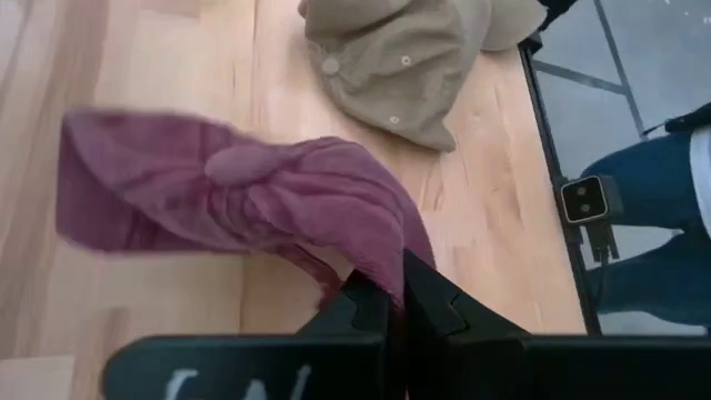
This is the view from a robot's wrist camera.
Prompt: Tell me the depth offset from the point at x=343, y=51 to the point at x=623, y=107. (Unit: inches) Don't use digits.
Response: seventy-three inches

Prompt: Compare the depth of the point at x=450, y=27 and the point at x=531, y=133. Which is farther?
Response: the point at x=531, y=133

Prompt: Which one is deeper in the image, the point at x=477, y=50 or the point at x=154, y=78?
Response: the point at x=477, y=50

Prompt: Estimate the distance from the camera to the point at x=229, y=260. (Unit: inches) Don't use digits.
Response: ten inches

